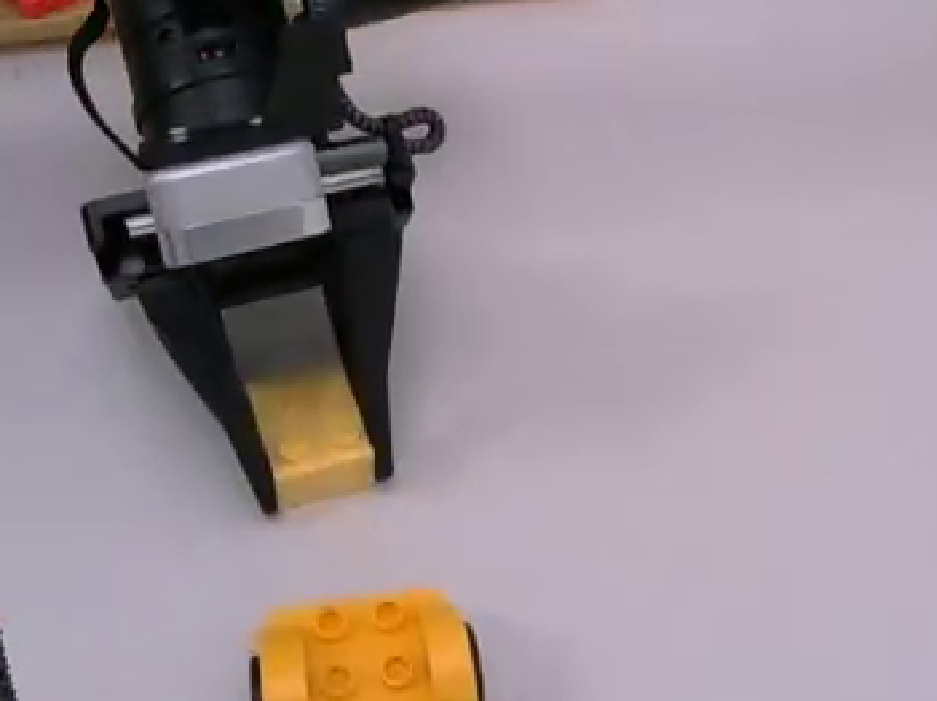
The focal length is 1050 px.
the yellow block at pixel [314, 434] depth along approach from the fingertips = 20.9 centimetres
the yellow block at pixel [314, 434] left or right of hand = Left
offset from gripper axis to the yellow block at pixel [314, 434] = Left by 6.2 centimetres / down by 11.7 centimetres
